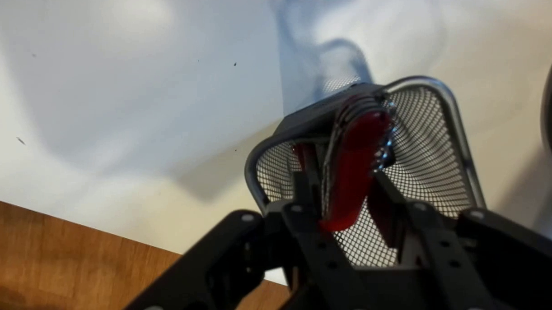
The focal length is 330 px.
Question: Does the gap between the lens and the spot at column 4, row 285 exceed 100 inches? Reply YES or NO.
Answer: NO

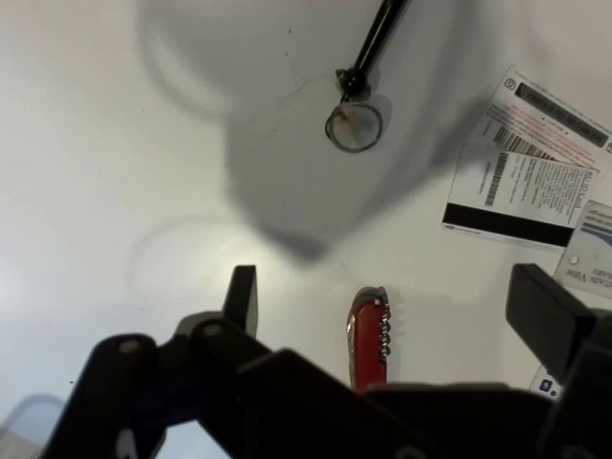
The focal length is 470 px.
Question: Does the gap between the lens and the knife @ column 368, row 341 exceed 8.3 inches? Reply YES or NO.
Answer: YES

